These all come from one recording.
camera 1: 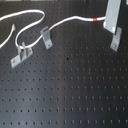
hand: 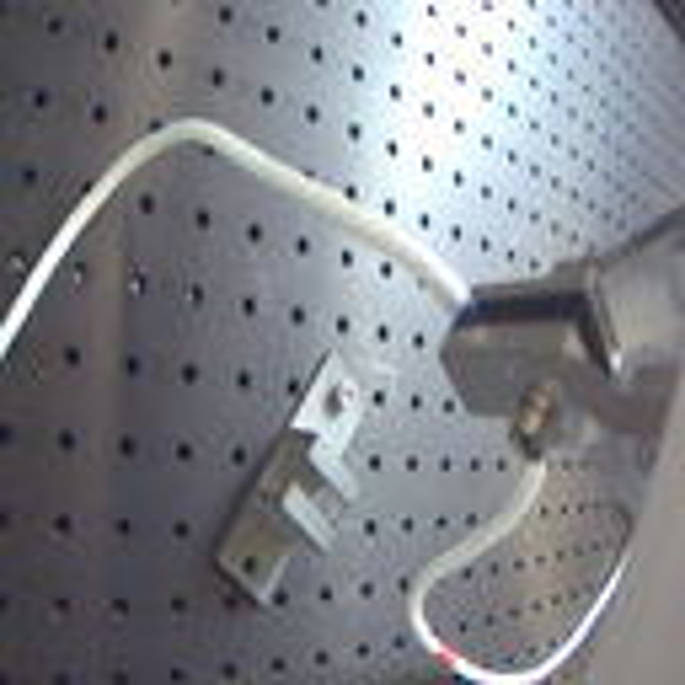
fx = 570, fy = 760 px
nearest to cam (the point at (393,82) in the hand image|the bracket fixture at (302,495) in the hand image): the bracket fixture at (302,495) in the hand image
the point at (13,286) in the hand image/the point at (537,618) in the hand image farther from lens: the point at (537,618) in the hand image
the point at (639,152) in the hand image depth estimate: 46.0 centimeters
